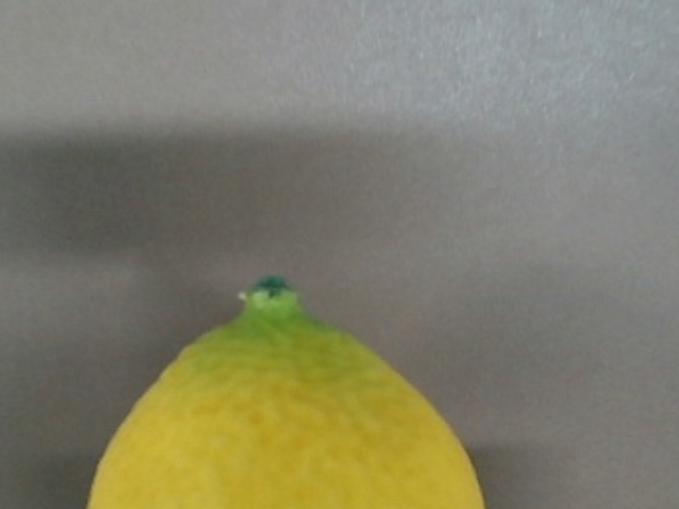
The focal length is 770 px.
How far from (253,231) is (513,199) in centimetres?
6.1

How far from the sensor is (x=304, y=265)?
0.599 feet

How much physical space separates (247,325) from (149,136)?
74 millimetres

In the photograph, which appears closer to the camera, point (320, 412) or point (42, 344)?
point (320, 412)

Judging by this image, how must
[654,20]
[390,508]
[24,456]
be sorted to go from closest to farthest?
[390,508] < [654,20] < [24,456]

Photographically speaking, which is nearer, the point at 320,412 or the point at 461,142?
the point at 320,412

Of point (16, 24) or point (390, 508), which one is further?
point (16, 24)

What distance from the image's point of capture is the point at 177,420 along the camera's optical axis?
0.349 ft

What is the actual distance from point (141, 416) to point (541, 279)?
0.344 feet

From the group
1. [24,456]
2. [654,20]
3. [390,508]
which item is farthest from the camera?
[24,456]

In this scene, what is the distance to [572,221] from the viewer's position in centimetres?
17.9

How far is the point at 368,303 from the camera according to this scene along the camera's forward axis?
0.18 meters

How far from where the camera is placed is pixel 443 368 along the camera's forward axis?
18.7cm

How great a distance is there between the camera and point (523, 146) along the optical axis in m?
0.18

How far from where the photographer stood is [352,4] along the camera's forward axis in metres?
0.17

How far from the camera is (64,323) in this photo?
186 millimetres

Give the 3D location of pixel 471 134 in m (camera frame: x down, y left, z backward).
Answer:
(-0.027, -0.030, -0.176)

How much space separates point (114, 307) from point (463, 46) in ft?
0.33

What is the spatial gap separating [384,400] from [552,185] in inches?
3.47

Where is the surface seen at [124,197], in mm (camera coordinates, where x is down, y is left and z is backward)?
(-13, 50, -180)

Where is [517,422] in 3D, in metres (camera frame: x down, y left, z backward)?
(0.042, -0.044, -0.189)

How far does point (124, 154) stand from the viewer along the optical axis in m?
0.18

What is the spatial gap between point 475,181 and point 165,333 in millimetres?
82
